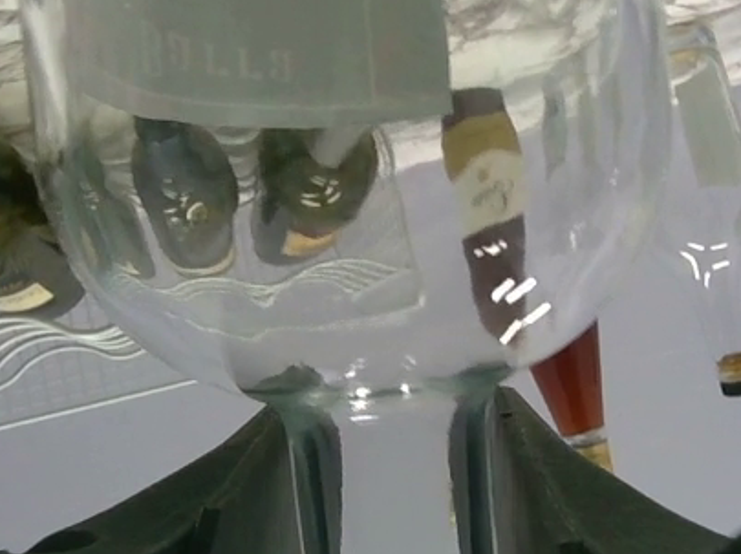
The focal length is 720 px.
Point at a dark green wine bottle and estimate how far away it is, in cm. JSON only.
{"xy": [310, 200], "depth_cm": 9.2}
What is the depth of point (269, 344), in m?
0.10
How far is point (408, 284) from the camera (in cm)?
9.7
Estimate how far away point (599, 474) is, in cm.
9.1
